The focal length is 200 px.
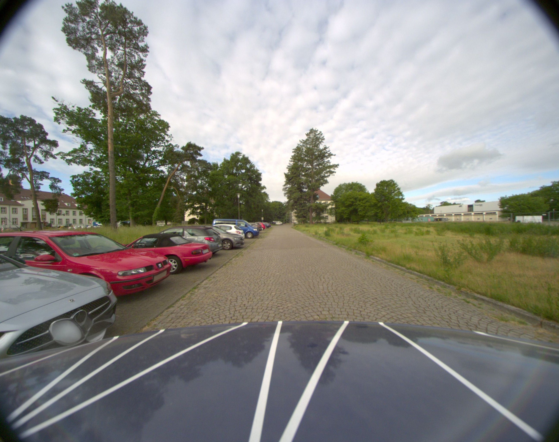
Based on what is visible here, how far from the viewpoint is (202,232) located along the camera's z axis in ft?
29.3

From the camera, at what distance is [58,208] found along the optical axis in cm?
3875

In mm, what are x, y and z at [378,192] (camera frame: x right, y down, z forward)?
(24156, -7575, 48295)

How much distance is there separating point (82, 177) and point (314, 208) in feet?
215

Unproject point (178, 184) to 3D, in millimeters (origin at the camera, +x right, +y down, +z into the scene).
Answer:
(-22963, -8629, 43950)

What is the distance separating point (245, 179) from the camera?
70.3m

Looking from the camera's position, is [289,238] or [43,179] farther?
[43,179]

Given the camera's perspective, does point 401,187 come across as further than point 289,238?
Yes

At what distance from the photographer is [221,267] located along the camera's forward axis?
7.68 m

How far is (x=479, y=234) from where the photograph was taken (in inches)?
654

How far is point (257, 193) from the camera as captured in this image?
232 ft

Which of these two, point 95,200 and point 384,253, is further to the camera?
point 95,200

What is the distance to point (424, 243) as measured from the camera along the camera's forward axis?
43.7 ft

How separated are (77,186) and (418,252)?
3139 inches

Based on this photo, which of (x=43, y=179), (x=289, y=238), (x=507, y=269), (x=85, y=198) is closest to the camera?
(x=507, y=269)

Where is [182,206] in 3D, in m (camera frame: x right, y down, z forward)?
(-20.96, -3.70, 42.19)

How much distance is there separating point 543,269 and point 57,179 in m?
62.2

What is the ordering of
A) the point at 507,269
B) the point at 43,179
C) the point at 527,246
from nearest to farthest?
the point at 507,269 → the point at 527,246 → the point at 43,179

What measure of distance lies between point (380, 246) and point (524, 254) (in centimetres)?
497

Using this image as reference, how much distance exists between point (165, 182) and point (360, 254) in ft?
173

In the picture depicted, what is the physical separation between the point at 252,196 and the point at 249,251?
6857 cm

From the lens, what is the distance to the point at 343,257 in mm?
9192

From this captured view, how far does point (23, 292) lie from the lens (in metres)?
2.39
